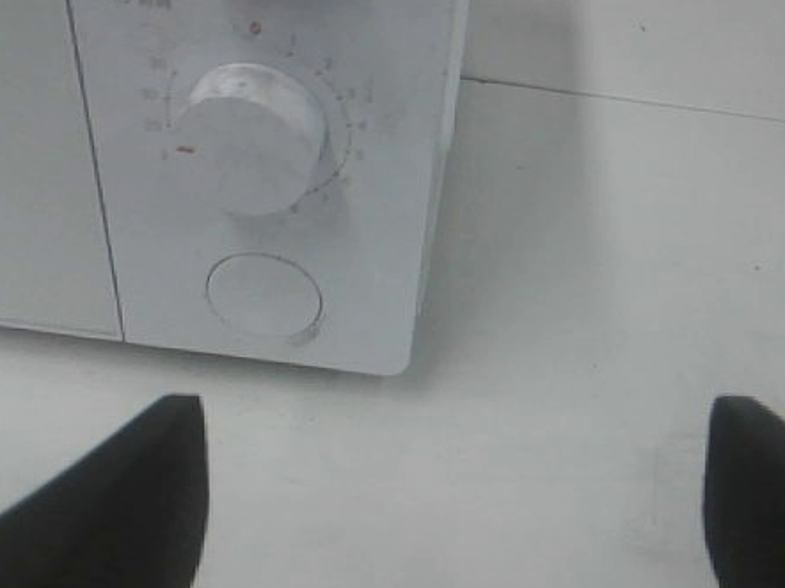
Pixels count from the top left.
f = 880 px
<question>If you cropped rows off the top of the photo one at a time, which of the round button at pixel (265, 295) or the timer knob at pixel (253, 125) would disappear first?</question>
<answer>the timer knob</answer>
<question>Which way does the round button at pixel (265, 295) travel if it's shoved inward, toward the photo's middle, right or left?</question>
<answer>right</answer>
<question>If the round button at pixel (265, 295) is the target, which direction of camera turn would correct the aim, right or left?</question>
<answer>left</answer>
<question>To drag a selection box from the center of the round button at pixel (265, 295) to the center of the timer knob in top-origin pixel coordinates, would the y displacement be negative or positive?</question>
<answer>negative</answer>
<question>To retreat from the timer knob, should a gripper at the image's centre head left or right in the picture?</question>
<answer>right</answer>
